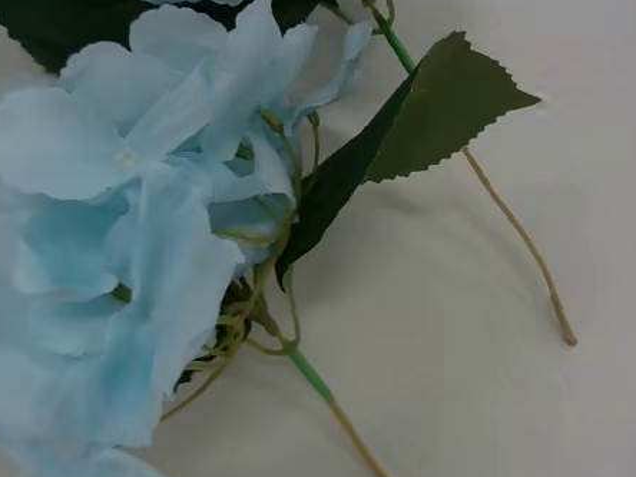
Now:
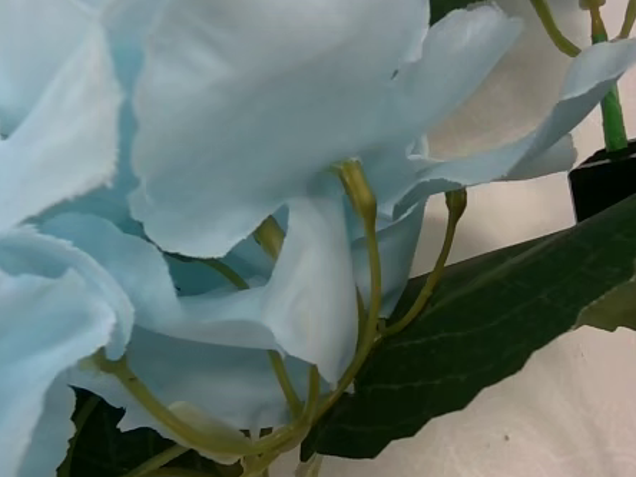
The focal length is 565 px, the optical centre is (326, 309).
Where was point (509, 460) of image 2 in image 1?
[394, 280]
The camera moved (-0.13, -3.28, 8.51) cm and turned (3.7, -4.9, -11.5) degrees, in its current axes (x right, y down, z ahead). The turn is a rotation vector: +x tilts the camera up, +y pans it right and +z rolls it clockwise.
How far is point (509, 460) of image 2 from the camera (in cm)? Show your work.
Match in image 1: (394, 280)
Lens distortion: small
Without the rotation = (394, 280) rotated by (-3.7, 4.9, 11.5) degrees = (444, 335)
Shift in y = 335 − 460 = -125 px
Pixels from centre = 335 − 309 = 26 px
Depth = (focal length × move down − pixels from centre × move ahead) / shift = (565 × (-3.28) − 26 × 8.51) / (-125) = (-1853.2 − 221.26) / (-125) = -2074.46 / (-125) = 16.6 cm
